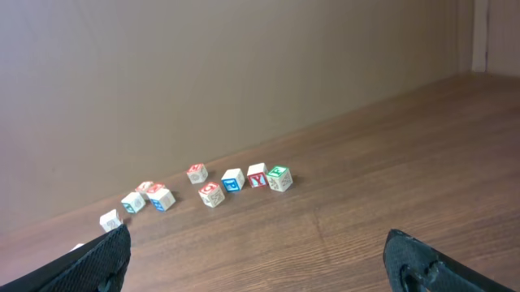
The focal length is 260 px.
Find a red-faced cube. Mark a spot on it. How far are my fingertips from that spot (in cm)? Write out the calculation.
Where the fingertips would meet: pixel (257, 241), depth ≈ 9.5 cm
Red-faced cube: pixel (257, 171), depth ≈ 46.5 cm
Ahead = object depth − fingertip depth = 46.5 − 9.5 = 37.0 cm
Right of the fingertips ≈ -0.1 cm
Down from the fingertips ≈ 1.1 cm
Straight-line distance = √(ahead² + right² + down²) = √(37.0² + (-0.1)² + 1.1²) = 37.0 cm
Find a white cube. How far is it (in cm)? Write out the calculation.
Pixel: (212, 194)
Edges: (206, 185), (217, 204)
Apparent size = √((217 − 206)² + (204 − 185)²) = 22 px
Actual size ≈ 4.0 cm
Distance from the camera = focal length × actual size / apparent size = 260 × 4.0 / 22 = 47.3 cm
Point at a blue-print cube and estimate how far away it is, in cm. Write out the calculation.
Pixel: (233, 179)
Edges: (222, 180), (244, 180)
Apparent size = 244 − 222 = 22 px
Actual size ≈ 4.0 cm
Distance from the camera = focal length × actual size / apparent size = 260 × 4.0 / 22 = 47.3 cm
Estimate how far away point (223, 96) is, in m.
0.58
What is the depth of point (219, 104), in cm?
58.9
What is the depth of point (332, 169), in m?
0.44
